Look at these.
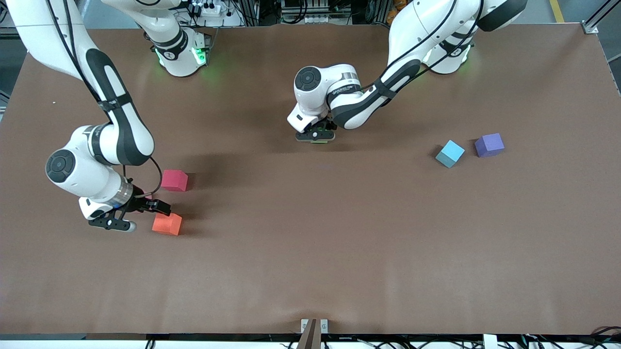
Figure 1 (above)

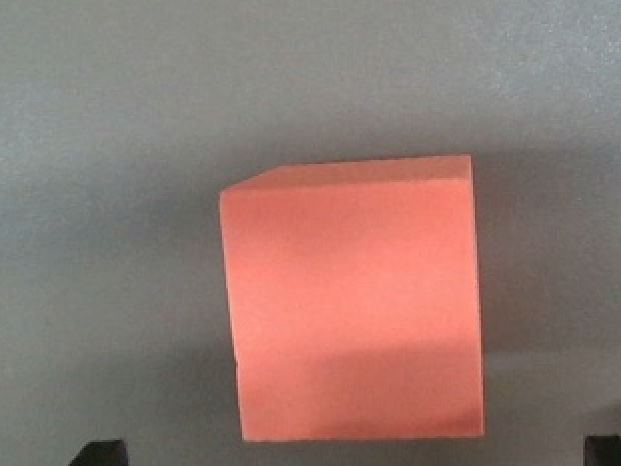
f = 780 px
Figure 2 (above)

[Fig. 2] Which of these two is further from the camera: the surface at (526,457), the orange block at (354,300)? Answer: surface at (526,457)
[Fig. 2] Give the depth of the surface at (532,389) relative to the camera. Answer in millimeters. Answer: 235
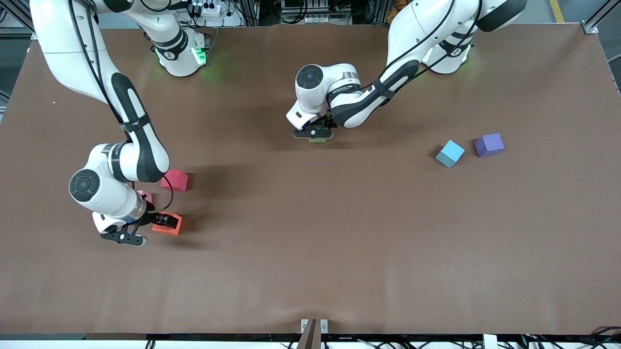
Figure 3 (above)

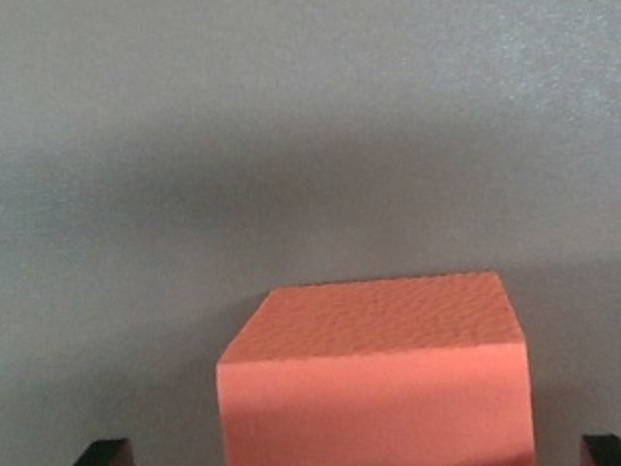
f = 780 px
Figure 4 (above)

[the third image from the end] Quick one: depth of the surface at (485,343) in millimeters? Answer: 236
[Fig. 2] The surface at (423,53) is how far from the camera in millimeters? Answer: 226
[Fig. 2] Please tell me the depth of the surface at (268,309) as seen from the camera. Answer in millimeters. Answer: 189
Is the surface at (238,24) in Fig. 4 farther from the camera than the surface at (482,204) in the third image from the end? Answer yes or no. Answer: No.
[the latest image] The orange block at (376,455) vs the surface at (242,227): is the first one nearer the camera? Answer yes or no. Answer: Yes.
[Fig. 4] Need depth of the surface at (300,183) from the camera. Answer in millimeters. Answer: 203
